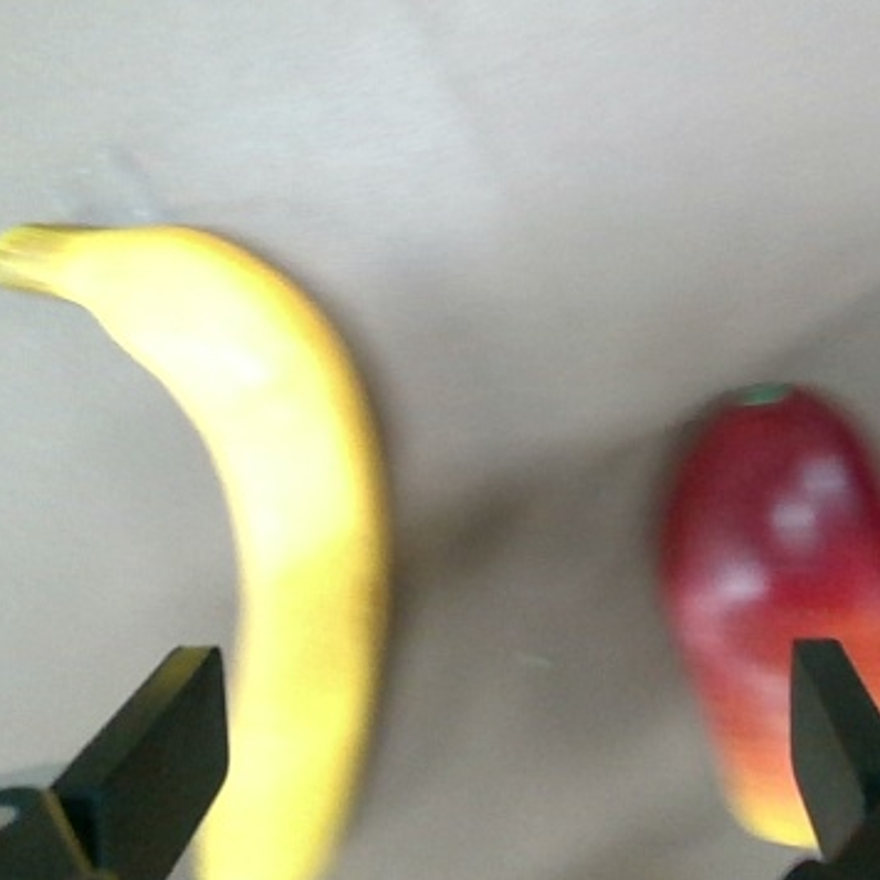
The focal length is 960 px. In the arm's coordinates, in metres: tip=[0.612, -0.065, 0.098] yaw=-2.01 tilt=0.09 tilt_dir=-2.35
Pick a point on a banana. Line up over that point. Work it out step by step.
Banana: pixel (245, 352)
Spot straight below the gripper: (506, 478)
Error right in the image ≈ -0.062 m
Error up in the image ≈ 0.044 m
Image right, in the arm's axes = (cos(yaw), sin(yaw)) = (cos(-2.01), sin(-2.01)) = (-0.425, -0.905)
Image up, in the arm's axes = (-sin(yaw), cos(yaw)) = (0.905, -0.425)
Move = error right * image right + error up * image up = -0.062 * (-0.425, -0.905) + 0.044 * (0.905, -0.425) = (0.066, 0.037) m
Target = tip + move = (0.612, -0.065) + (0.066, 0.037) = (0.678, -0.028) m
Distance to move = sqrt(0.066^2 + 0.037^2) = 0.076 m
Lined up to begin with (within 0.02 m)? 0.076 >= 0.02, so no
